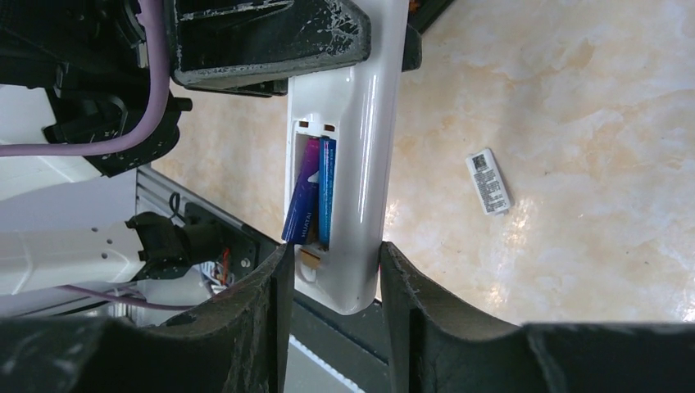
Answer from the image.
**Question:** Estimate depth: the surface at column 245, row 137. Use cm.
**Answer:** Roughly 51.7 centimetres

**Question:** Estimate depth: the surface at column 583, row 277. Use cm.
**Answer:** Roughly 28.0 centimetres

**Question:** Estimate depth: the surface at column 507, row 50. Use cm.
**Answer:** Roughly 29.4 centimetres

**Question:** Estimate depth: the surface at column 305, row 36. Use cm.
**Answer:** Roughly 11.7 centimetres

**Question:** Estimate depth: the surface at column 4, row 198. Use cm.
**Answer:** Roughly 24.3 centimetres

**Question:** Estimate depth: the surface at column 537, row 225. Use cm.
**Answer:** Roughly 29.7 centimetres

